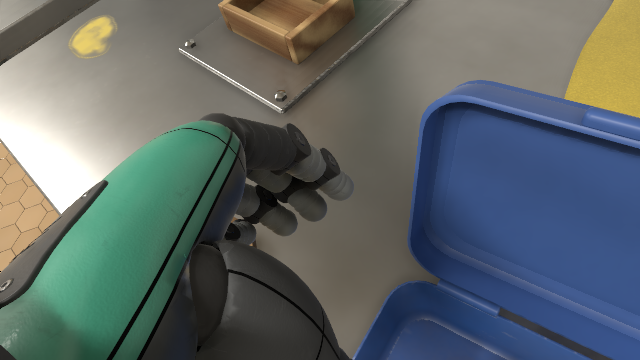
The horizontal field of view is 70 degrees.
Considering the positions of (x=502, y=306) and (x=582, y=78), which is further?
(x=582, y=78)

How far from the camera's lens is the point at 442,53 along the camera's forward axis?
1.622ft

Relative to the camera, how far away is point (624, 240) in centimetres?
24.0

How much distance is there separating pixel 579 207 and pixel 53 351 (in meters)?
0.25

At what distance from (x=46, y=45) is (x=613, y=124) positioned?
0.73 meters

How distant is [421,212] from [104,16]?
0.61 meters

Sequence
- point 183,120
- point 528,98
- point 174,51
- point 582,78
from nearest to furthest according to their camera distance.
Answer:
point 528,98 → point 582,78 → point 183,120 → point 174,51

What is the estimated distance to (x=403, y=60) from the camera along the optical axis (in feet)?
1.64

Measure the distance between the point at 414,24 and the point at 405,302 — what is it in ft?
1.12

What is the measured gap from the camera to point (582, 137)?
8.72 inches

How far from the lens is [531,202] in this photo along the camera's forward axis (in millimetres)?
260

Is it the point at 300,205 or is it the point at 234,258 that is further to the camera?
the point at 300,205

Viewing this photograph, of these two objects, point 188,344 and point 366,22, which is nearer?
point 188,344

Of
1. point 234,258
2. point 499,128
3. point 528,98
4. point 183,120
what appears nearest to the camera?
point 234,258

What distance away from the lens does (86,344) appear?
7.1 centimetres

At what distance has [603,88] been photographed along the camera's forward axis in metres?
0.42

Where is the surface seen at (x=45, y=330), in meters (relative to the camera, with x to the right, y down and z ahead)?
(-0.043, 0.023, 0.071)

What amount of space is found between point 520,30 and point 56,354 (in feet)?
1.73

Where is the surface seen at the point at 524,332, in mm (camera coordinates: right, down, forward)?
(124, 93, 280)

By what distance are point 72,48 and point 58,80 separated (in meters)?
0.07

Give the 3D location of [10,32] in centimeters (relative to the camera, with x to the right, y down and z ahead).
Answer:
(-49.4, -23.6, 73.3)

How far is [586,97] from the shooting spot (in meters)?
0.42

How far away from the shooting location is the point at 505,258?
29.6 centimetres
